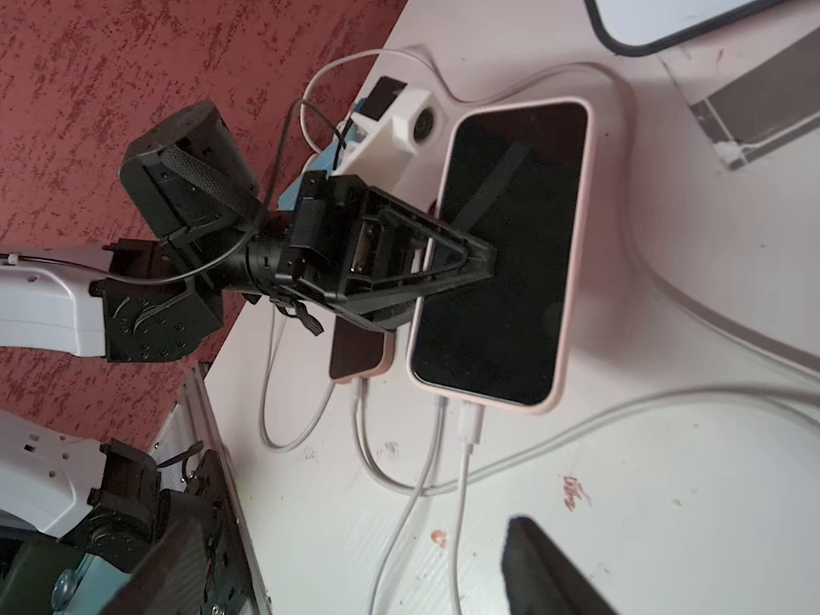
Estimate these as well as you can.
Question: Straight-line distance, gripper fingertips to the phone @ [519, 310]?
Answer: About 0.154 metres.

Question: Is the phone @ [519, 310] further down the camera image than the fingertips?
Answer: No.

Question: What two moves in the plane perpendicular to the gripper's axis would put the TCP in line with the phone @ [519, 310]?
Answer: Right by 0.080 metres; down by 0.023 metres.

